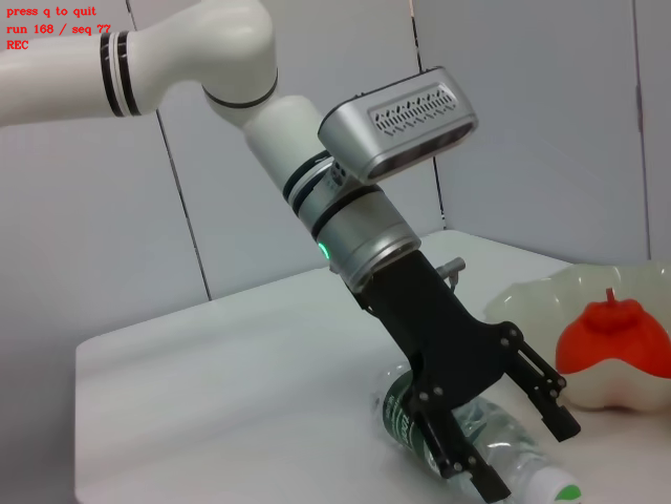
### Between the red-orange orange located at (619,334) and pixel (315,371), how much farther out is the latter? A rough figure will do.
168 mm.

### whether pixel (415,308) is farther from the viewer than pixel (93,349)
No.

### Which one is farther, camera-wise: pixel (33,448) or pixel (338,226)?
The farther one is pixel (33,448).

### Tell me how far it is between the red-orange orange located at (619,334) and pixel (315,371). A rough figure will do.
296 mm or so.

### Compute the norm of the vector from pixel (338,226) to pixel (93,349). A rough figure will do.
About 558 mm, straight-line.

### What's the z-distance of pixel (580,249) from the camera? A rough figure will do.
I'd estimate 788 mm.

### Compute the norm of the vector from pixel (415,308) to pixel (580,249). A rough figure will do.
It's about 477 mm.

